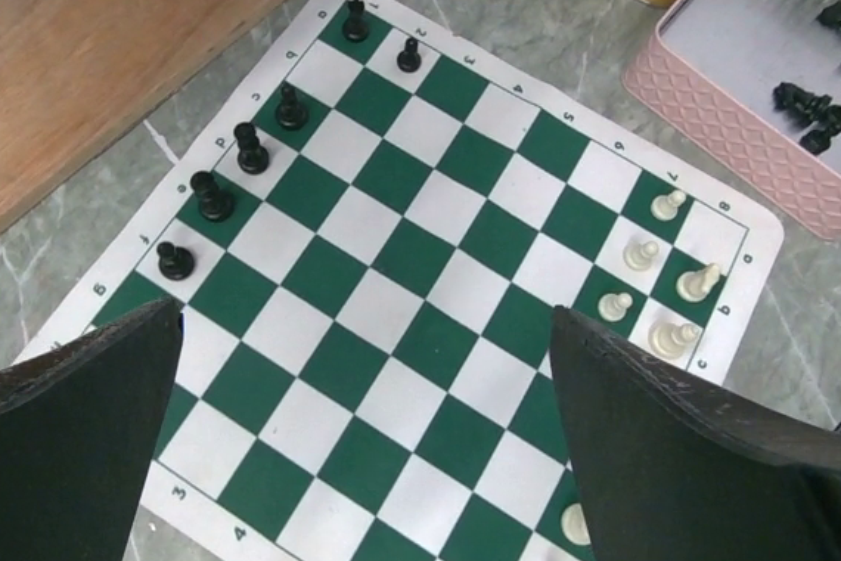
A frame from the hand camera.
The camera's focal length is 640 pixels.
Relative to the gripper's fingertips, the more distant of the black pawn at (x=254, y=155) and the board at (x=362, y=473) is the black pawn.
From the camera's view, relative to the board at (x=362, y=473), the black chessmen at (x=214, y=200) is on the left.
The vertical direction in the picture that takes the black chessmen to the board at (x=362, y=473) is down.
